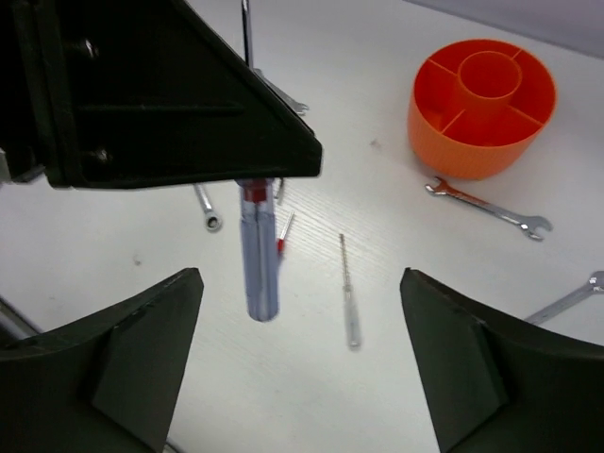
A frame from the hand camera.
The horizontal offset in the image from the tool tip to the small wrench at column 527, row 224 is 26.8 cm right.
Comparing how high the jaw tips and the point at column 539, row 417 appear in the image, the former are higher.
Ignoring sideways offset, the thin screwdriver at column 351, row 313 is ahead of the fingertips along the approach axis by 12.4 cm.
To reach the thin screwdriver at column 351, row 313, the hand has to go right.
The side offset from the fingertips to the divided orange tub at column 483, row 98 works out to 18.5 cm right.
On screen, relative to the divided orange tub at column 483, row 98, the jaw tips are lower.
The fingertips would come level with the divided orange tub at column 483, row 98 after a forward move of 26.0 cm.
